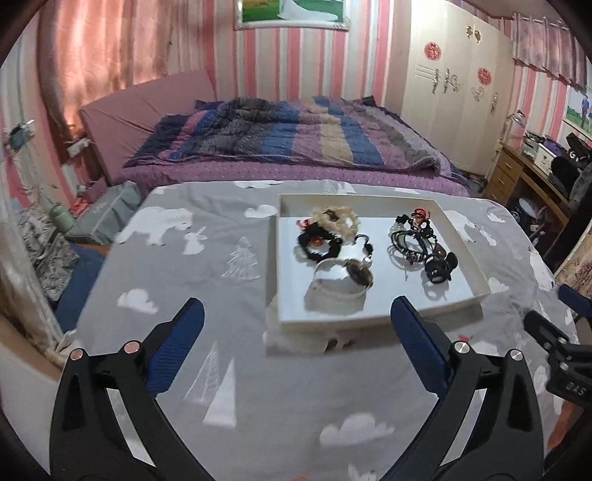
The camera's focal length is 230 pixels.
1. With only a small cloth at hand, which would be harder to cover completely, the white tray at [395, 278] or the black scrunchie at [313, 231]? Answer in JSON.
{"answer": "the white tray"}
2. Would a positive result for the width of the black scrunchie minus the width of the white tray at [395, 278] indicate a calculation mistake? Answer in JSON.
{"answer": "yes"}
